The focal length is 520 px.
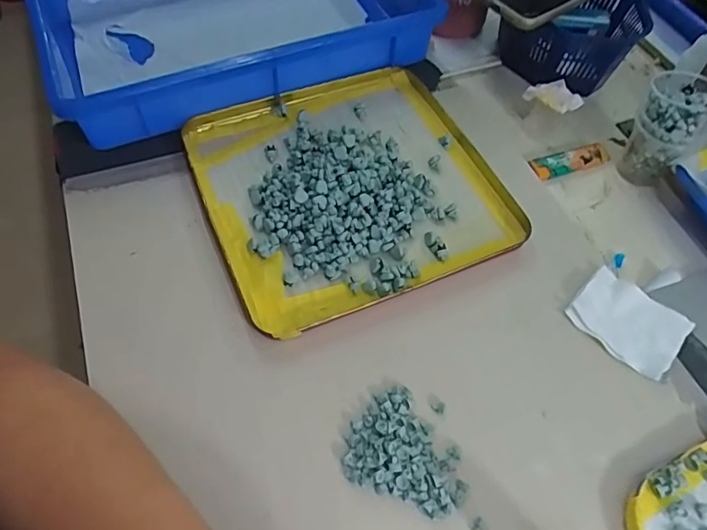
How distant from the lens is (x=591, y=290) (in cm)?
40.9

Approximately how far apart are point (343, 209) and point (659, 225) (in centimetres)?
28.3

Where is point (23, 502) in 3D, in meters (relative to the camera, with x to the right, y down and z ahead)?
(-0.160, 0.115, 0.253)

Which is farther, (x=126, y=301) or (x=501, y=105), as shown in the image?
(x=501, y=105)

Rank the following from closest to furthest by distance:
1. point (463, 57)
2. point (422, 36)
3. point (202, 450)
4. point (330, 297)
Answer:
point (202, 450) < point (330, 297) < point (422, 36) < point (463, 57)

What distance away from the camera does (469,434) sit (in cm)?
34.8

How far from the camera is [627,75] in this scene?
23.31 inches

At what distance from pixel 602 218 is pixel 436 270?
17.4 cm

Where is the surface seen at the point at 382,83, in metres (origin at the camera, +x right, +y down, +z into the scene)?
(0.030, -0.188, 0.542)

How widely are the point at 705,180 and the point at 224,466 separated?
1.504 feet

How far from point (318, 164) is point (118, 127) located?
18.2 cm

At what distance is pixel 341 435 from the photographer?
1.138 ft

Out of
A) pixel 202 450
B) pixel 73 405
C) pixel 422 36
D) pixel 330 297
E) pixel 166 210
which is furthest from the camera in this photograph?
pixel 422 36

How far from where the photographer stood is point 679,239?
0.454 metres

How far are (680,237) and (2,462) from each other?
20.35 inches

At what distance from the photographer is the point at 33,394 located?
0.299 m

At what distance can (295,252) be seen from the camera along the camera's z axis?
415mm

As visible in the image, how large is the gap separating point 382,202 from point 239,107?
181mm

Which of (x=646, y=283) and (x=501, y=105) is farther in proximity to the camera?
(x=501, y=105)

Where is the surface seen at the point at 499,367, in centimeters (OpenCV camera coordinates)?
(10.5, 7.3, 37.6)

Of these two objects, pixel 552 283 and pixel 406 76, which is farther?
pixel 406 76

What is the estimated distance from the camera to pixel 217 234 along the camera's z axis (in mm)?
403

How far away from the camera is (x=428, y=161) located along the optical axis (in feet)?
1.561
